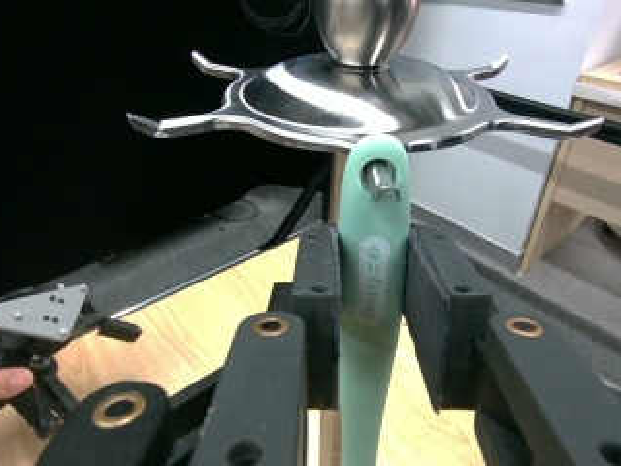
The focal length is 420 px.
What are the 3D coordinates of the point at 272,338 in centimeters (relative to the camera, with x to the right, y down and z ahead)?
(-0.6, 1.6, 6.6)

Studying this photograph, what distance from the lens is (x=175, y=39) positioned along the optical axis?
1.402 meters

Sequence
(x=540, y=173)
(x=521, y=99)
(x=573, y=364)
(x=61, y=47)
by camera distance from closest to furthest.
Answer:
1. (x=573, y=364)
2. (x=521, y=99)
3. (x=61, y=47)
4. (x=540, y=173)

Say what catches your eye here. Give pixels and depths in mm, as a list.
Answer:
- mint-green utensil handle (373,292): 103 mm

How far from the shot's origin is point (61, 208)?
142.0 centimetres

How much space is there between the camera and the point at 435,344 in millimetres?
79

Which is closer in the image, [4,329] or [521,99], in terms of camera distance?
[4,329]

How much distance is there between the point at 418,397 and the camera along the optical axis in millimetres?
483

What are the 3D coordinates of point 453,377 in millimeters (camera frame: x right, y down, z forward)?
(27, 27, 77)

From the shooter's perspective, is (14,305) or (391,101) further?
(14,305)

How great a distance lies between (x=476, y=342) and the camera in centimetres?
7.2

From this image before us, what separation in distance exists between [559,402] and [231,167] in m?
1.825

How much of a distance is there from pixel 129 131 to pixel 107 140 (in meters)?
0.075

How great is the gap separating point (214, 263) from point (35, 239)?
586 millimetres

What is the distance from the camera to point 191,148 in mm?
1640

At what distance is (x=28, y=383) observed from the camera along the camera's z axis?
0.362 metres

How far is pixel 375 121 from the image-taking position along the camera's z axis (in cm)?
8.9

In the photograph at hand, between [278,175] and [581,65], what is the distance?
127.4 centimetres
